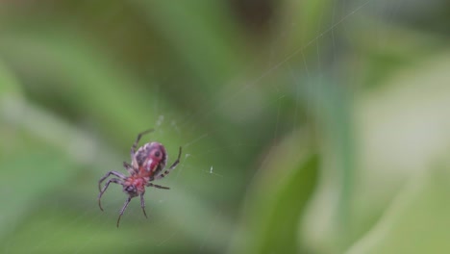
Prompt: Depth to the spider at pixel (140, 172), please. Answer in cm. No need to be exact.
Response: Its depth is about 14 cm.

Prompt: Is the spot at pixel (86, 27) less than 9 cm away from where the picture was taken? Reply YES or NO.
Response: NO

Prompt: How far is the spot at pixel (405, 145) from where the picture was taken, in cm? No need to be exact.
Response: The spot at pixel (405, 145) sits about 13 cm away.

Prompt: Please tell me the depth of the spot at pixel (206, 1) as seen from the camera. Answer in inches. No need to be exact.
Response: About 7 in.

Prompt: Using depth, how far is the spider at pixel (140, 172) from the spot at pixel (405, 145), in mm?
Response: The distance is about 37 mm.

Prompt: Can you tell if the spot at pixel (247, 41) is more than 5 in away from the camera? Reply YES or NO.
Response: YES

